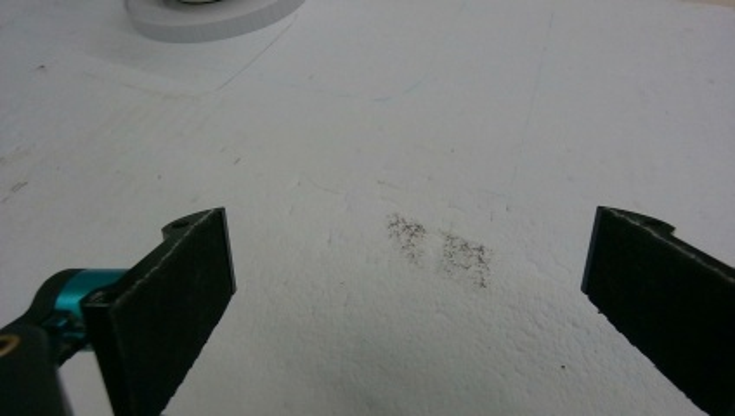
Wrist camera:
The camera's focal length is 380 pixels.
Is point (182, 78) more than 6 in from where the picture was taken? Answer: yes
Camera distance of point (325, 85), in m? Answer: 0.259 m
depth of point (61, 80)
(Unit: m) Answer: 0.286 m
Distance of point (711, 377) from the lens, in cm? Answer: 6.5 cm
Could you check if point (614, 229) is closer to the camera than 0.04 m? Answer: no
